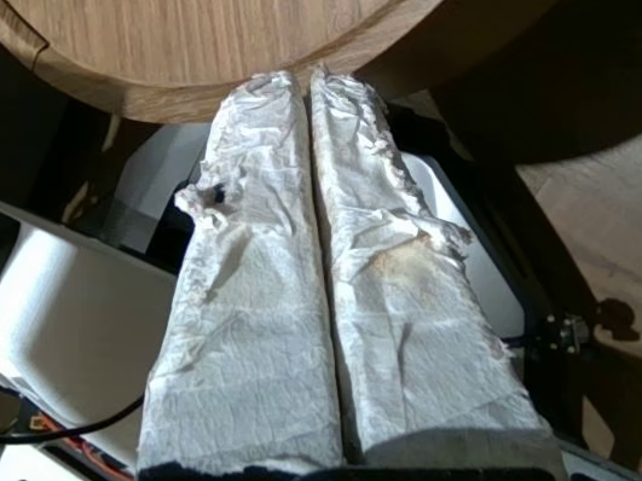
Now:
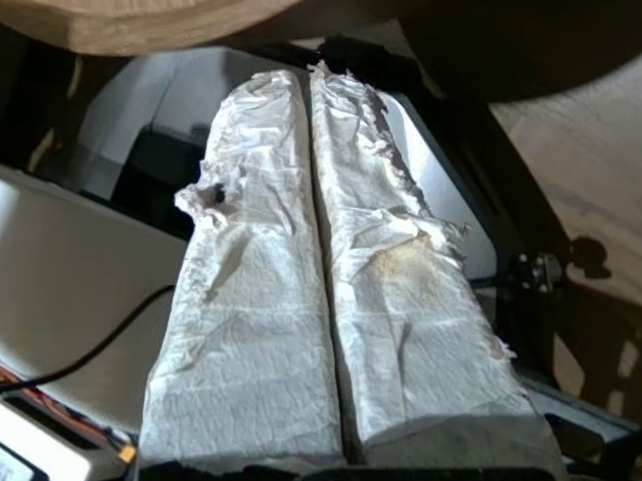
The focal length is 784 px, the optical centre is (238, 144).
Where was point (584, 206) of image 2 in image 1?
[611, 267]
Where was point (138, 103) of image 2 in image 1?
[174, 162]
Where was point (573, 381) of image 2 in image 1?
[603, 443]
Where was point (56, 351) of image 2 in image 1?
[102, 400]
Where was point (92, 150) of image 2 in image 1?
[128, 205]
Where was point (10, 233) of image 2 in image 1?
[66, 288]
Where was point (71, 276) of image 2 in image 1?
[119, 328]
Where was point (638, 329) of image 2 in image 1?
out of view
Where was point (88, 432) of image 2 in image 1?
out of view
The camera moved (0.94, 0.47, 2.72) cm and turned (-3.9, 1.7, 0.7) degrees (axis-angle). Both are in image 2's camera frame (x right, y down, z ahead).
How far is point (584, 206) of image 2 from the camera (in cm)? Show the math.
Match in image 1: (611, 267)
Lens distortion: small
Without the rotation = (611, 267) rotated by (3.9, -1.7, -0.7) degrees = (581, 207)
Parallax in x = 581 - 584 = -3 px, too small to triangulate
Estimated depth: about 82.8 cm
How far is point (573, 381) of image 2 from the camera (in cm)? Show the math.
Match in image 1: (603, 443)
Lens distortion: small
Without the rotation = (603, 443) rotated by (3.9, -1.7, -0.7) degrees = (570, 376)
Parallax in y = 376 - 381 = -5 px, too small to triangulate
Estimated depth: about 87.0 cm
